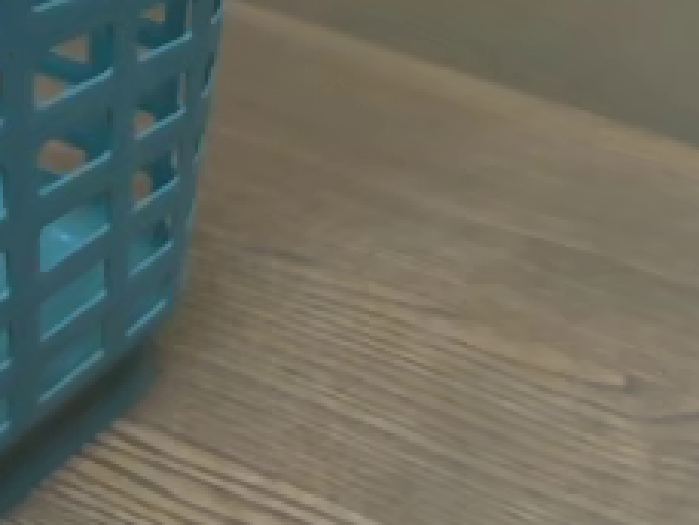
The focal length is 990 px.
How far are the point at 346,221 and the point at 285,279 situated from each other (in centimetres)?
5.8

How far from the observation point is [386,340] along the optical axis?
1.327 ft

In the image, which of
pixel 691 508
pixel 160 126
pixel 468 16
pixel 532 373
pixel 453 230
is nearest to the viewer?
pixel 160 126

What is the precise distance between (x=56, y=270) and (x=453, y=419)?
0.16 meters

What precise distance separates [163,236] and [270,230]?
14.9 centimetres

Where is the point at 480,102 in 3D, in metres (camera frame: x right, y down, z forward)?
(0.082, -0.099, 0.616)

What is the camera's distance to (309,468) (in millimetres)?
342

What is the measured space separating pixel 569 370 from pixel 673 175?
214 millimetres

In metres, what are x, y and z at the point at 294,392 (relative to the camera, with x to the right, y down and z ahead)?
(-0.019, 0.048, 0.375)

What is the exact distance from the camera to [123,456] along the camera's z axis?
34.2cm

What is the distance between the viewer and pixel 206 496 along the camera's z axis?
0.33 metres

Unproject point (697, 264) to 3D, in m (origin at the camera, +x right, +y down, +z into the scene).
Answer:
(0.174, 0.000, 0.478)

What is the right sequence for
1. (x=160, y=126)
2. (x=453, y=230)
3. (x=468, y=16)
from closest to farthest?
(x=160, y=126) < (x=453, y=230) < (x=468, y=16)

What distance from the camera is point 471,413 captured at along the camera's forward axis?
1.218 ft

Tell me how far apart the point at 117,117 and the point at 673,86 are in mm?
435

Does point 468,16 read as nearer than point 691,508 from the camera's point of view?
No

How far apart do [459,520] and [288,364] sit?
97 millimetres

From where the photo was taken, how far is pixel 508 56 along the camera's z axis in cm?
66.0

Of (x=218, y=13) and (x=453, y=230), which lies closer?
(x=218, y=13)

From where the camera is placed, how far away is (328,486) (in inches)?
13.21

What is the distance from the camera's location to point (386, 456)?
1.146ft

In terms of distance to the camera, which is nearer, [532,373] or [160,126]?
[160,126]

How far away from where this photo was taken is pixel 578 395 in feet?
1.26
